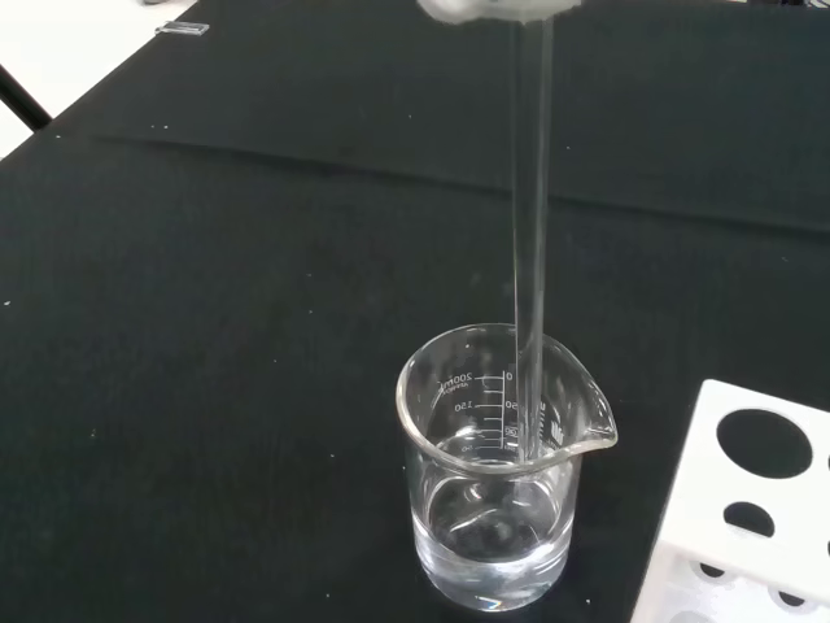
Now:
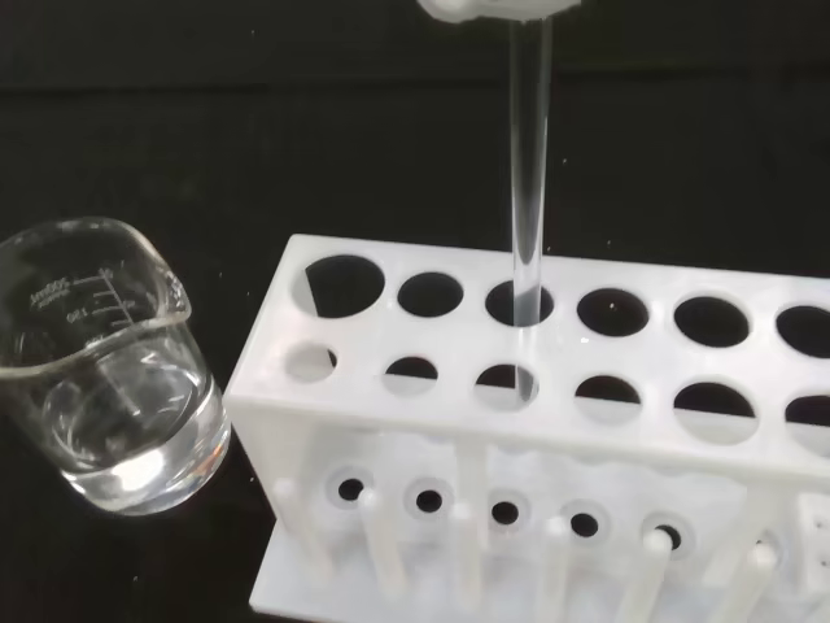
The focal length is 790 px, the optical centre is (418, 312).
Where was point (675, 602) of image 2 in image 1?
out of view
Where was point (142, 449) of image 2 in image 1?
[512, 550]
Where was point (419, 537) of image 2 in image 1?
out of view
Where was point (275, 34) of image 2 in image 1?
[592, 155]
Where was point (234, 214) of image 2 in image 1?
[557, 324]
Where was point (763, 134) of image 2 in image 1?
out of view
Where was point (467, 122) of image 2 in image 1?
[794, 275]
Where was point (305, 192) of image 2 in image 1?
[627, 315]
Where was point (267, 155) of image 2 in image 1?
[588, 271]
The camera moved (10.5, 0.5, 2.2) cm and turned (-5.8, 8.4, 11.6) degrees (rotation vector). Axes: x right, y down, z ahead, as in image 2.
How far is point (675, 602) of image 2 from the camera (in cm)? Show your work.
In image 1: out of view, so can't triangulate
Depth ≈ 26.9 cm
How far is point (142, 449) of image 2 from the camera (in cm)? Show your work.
In image 1: (512, 550)
Lens distortion: small
Corrected for the turn = (512, 550) rotated by (5.8, -8.4, -11.6) degrees = (432, 452)
Disparity in x = 432 - 142 = 290 px
Pixels from centre = 432 - 418 = 14 px
Depth = (focal length · move right - pixels from centre · move ahead) / disparity = (790 · 10.5 - 14 · 2.2) / 290 = (8295 - 30.8) / 290 = 8264.2 / 290 = 28.5 cm
